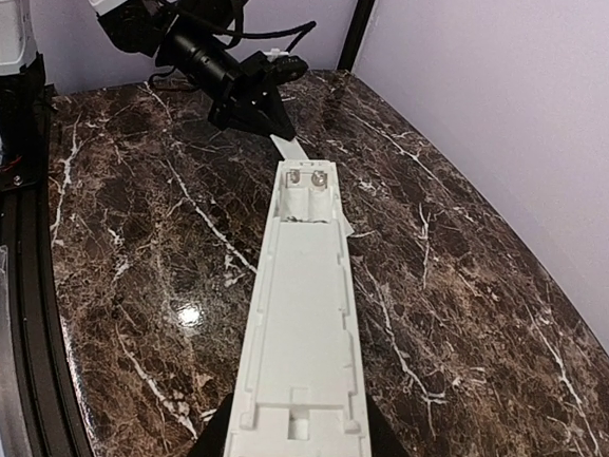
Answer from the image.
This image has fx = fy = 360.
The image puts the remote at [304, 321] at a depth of 89 millimetres.
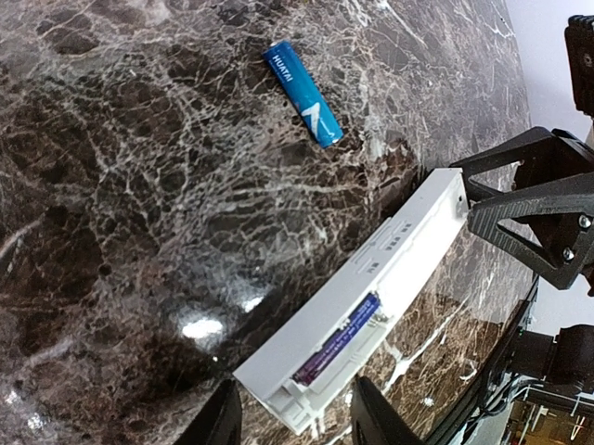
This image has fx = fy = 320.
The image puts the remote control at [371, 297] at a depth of 117 millimetres.
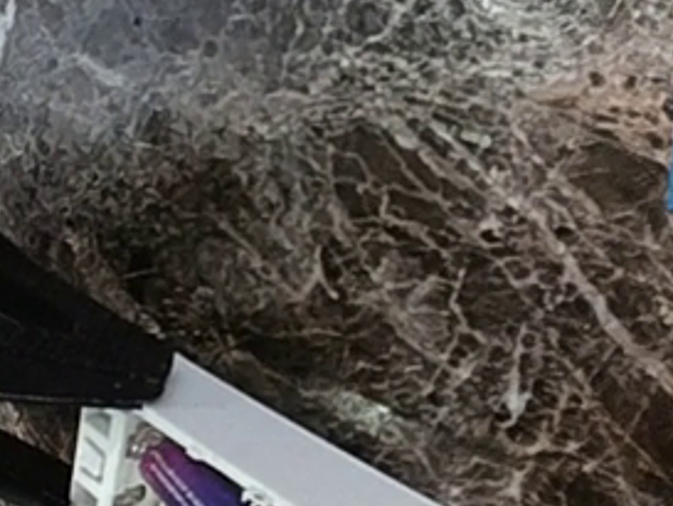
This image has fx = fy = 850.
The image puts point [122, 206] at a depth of 162 millimetres.
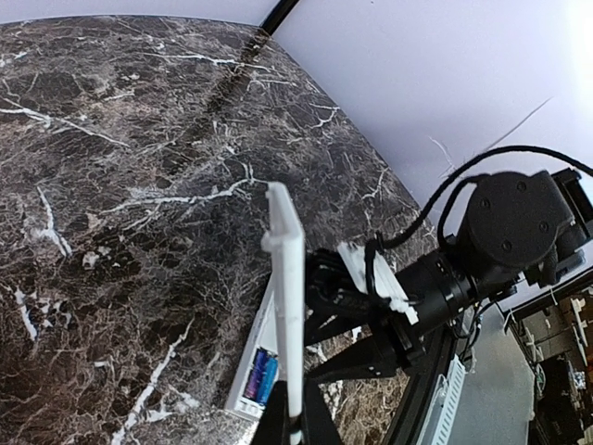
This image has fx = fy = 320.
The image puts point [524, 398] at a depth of 576 millimetres.
